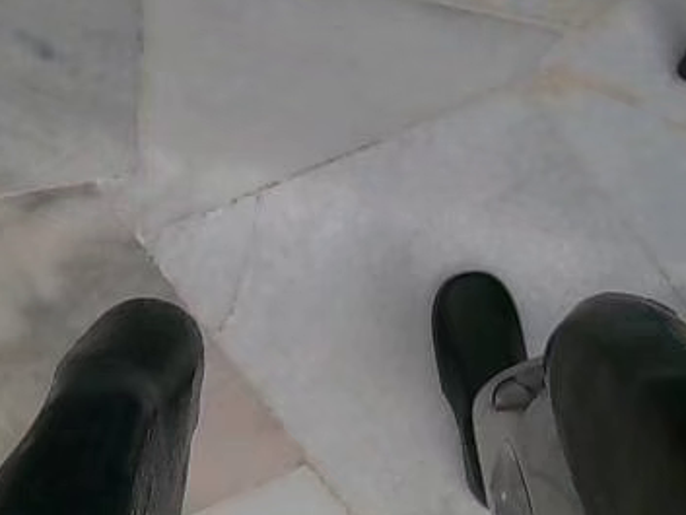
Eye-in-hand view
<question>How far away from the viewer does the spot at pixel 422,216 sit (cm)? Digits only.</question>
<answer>63.3</answer>
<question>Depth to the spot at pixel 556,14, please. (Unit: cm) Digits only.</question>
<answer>62.6</answer>
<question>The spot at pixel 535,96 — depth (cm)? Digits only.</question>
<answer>62.7</answer>
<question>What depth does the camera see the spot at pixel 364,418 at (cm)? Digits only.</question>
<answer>63.4</answer>
